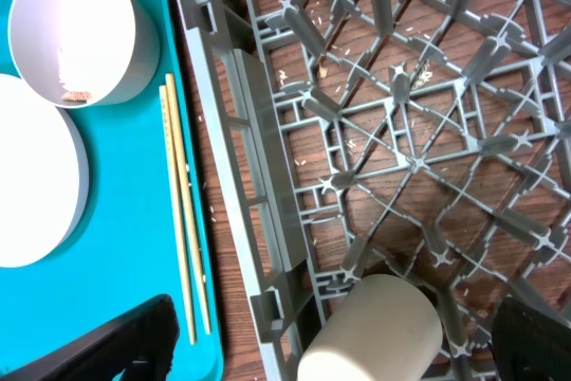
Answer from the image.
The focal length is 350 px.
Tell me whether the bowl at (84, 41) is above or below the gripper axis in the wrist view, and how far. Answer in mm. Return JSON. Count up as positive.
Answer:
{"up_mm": 65}
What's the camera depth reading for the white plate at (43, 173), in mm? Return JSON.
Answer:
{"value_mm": 343}
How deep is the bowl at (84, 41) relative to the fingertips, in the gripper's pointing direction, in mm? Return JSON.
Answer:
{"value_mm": 263}
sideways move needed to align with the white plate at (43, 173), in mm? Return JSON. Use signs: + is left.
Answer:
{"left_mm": 294}
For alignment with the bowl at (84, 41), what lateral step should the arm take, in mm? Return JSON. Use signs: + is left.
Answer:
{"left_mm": 228}
